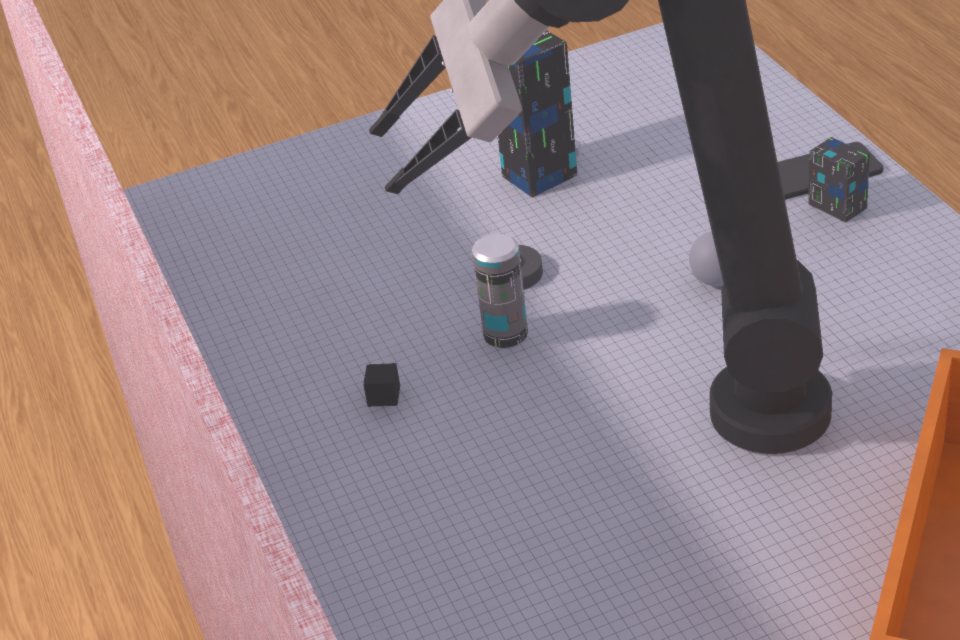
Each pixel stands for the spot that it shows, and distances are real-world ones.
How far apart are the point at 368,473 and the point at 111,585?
112.6cm

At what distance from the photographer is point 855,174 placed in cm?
206.2

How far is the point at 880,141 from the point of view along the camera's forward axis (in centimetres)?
359.1

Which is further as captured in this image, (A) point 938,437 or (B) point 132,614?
(B) point 132,614

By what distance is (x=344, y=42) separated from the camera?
13.668 ft

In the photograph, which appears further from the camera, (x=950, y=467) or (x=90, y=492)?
(x=90, y=492)

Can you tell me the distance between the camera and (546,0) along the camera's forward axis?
1459 millimetres

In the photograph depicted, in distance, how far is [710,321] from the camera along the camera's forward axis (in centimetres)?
197.5

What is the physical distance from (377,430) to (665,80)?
791 millimetres

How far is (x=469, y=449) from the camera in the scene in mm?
1847

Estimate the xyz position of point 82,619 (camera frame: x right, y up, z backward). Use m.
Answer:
(-0.649, -0.489, -2.755)

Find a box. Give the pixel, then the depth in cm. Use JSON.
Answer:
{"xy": [541, 121], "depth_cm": 215.2}

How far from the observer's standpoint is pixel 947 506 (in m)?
1.704

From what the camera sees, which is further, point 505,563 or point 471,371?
point 471,371

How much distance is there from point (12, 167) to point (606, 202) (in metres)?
2.099

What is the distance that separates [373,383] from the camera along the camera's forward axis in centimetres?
189.6

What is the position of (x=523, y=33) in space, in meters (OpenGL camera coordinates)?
(0.039, 0.258, -1.519)

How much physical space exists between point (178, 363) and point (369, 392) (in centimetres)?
58.3
